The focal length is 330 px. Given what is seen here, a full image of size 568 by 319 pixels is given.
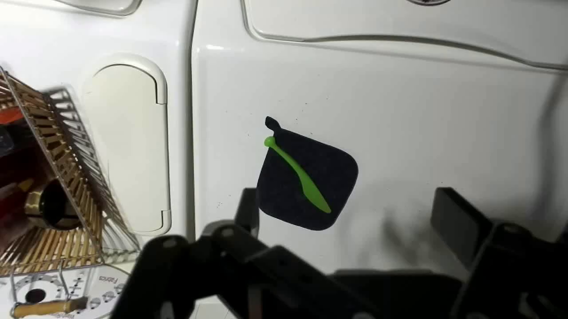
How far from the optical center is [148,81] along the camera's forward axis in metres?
0.52

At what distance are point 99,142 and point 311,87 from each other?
378 mm

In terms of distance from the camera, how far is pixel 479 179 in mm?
562

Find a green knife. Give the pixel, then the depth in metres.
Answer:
(311, 190), 0.574 metres

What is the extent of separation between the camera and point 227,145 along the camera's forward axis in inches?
22.15

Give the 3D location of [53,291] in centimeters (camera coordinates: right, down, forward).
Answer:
(-42.7, 24.0, 60.0)

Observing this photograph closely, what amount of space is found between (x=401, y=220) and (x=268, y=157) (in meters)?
0.27

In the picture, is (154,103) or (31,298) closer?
(154,103)

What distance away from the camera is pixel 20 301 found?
59.0cm

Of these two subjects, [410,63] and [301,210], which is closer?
[410,63]

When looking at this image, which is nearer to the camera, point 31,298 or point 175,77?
point 175,77

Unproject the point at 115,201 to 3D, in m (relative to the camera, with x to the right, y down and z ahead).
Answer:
(-0.322, 0.075, 0.615)

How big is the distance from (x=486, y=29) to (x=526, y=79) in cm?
10.5

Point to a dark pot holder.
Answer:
[284,200]

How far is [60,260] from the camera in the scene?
24.38 inches

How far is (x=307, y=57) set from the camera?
49.6cm

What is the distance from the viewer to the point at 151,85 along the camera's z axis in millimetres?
521

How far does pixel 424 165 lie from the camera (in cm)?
55.8

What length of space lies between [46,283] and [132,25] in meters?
0.50
